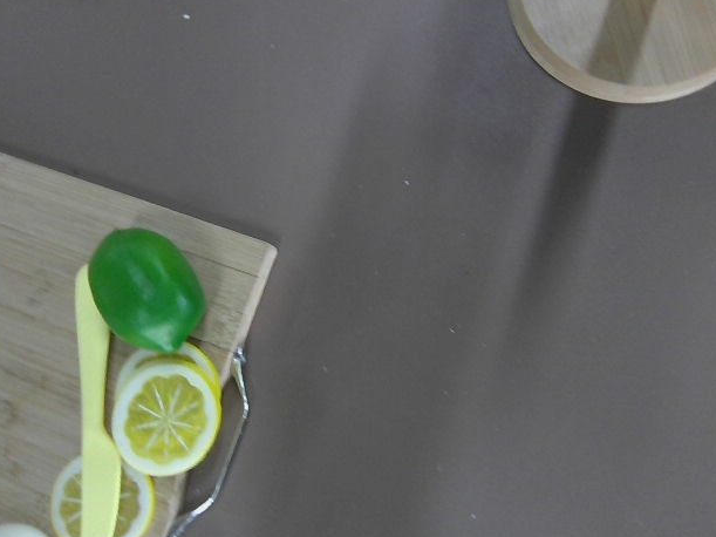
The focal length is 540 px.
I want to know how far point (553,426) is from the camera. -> 30.0 centimetres
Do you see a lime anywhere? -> yes
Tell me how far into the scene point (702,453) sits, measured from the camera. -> 29.1 centimetres
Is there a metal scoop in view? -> no
